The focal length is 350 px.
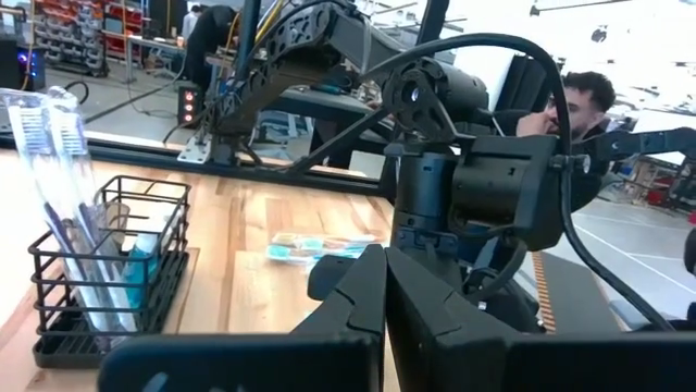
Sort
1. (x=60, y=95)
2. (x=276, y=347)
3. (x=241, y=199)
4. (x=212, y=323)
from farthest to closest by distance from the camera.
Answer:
(x=241, y=199) → (x=212, y=323) → (x=60, y=95) → (x=276, y=347)

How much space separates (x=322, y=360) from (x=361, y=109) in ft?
3.69

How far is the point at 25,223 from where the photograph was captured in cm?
42.1

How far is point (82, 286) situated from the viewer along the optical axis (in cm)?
25.7

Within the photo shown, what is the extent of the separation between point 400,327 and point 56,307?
0.945 feet

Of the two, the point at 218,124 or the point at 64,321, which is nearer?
the point at 64,321

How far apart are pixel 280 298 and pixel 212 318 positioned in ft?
0.26

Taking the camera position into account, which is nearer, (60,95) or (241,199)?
(60,95)

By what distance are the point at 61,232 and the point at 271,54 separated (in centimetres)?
31.0

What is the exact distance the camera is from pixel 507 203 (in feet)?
0.81

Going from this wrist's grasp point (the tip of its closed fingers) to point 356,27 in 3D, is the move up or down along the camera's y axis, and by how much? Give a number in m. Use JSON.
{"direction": "up", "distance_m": 0.192}

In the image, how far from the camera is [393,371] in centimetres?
34.9

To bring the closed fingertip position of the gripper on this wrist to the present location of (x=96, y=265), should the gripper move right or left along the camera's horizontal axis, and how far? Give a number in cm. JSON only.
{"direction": "left", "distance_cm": 19.7}

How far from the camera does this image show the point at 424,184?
280 millimetres

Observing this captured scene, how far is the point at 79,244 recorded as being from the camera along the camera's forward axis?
26.0 cm

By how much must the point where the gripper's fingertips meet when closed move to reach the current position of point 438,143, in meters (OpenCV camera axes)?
(0.059, -0.064, 0.170)

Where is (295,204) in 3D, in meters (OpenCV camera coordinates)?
(-0.105, 0.008, 0.660)

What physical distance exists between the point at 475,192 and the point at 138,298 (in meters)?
0.27

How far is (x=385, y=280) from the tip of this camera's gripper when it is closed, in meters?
0.03

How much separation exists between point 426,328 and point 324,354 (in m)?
0.03

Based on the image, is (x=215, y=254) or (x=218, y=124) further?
(x=218, y=124)

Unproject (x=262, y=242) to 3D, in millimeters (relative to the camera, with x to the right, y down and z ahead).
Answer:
(-129, 62, 512)

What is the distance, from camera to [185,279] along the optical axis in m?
0.40

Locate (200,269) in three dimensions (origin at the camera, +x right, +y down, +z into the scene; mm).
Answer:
(-182, 84, 423)

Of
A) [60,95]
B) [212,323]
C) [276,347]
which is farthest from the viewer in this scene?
[212,323]

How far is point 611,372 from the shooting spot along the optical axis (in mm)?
36

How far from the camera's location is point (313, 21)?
1.280 ft
